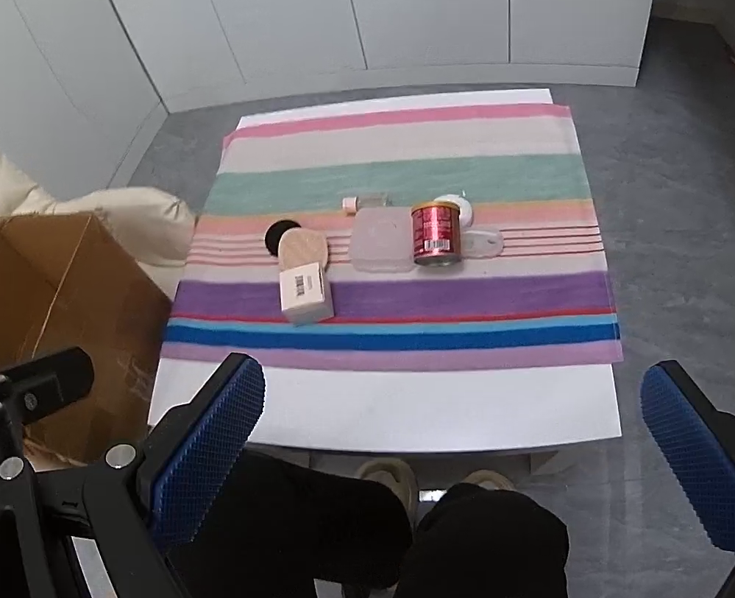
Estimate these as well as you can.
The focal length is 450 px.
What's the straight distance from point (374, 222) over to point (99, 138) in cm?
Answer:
131.3 cm
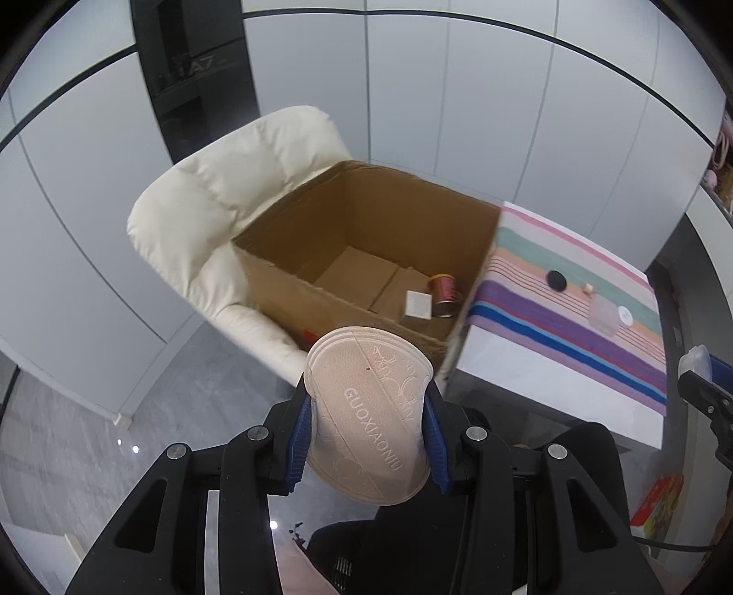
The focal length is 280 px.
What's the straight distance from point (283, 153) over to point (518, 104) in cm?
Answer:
110.0 cm
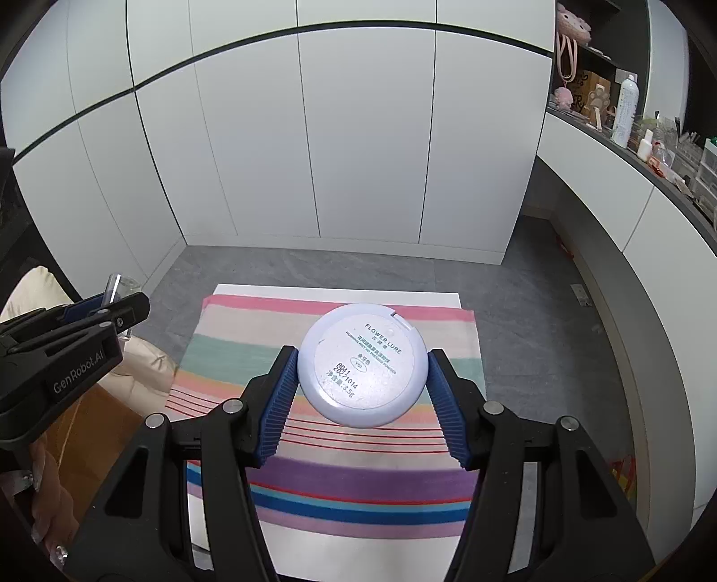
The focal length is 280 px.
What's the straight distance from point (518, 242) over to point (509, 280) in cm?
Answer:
35.9 cm
